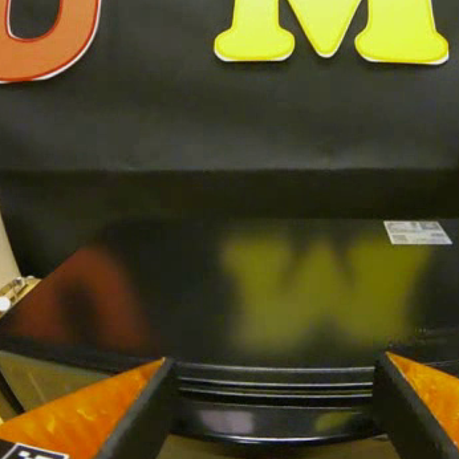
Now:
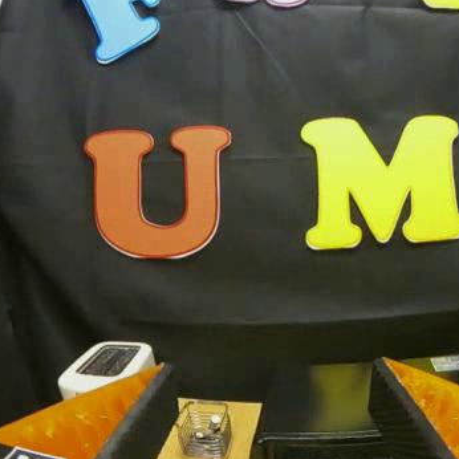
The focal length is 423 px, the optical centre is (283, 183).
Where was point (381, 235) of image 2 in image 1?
[323, 47]
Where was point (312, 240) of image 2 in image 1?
[223, 49]
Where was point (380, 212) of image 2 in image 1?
[322, 17]
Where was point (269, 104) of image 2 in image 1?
out of view
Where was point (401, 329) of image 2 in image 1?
[350, 188]
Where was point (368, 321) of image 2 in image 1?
[302, 173]
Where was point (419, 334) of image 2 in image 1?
[377, 196]
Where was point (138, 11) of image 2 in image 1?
out of view
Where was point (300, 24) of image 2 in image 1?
out of view
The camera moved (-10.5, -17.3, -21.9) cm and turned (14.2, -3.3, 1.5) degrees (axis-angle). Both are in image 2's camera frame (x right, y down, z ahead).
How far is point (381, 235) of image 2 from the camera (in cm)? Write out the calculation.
In image 1: (323, 47)
Lens distortion: too large to triangulate
Estimated depth ~ 77.2 cm
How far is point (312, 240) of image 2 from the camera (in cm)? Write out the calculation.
In image 1: (223, 49)
Lens distortion: too large to triangulate
Estimated depth ~ 76.6 cm
